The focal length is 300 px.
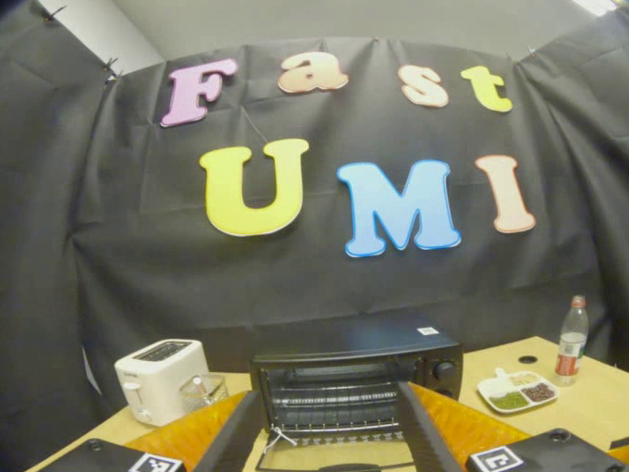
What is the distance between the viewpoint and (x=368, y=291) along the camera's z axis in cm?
86.1

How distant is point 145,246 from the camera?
86.1 cm

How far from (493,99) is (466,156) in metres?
0.437

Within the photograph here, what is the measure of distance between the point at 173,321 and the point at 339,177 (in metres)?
0.751

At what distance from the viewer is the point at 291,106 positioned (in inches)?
38.98

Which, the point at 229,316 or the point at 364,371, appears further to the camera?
the point at 229,316

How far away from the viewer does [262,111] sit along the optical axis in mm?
990

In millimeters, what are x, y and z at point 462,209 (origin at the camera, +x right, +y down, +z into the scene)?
(483, -105, 884)

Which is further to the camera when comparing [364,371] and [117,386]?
[117,386]

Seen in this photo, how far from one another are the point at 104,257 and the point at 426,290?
42.32 inches

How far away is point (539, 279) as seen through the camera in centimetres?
80.0

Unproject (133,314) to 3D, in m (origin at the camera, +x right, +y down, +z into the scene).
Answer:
(-0.612, 0.286, 0.828)

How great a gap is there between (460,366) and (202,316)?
74.5 centimetres

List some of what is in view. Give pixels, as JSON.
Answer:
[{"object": "black electric oven", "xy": [356, 371]}]

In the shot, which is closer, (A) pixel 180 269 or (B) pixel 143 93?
(A) pixel 180 269

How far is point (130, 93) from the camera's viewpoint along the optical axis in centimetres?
99.1

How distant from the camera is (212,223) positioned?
0.884 m

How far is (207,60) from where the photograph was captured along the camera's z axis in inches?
42.08
